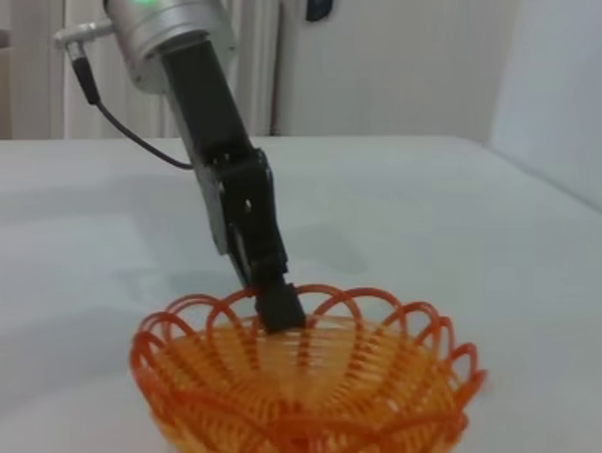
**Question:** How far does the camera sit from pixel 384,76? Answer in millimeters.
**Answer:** 1199 mm

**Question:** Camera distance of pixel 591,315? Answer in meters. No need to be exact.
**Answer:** 0.61 m

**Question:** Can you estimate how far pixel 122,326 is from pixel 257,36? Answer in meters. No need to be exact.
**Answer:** 1.11 m

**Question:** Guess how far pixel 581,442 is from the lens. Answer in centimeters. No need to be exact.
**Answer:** 47 cm

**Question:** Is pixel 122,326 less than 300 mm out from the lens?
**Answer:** No

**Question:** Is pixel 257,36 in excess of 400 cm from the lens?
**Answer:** No

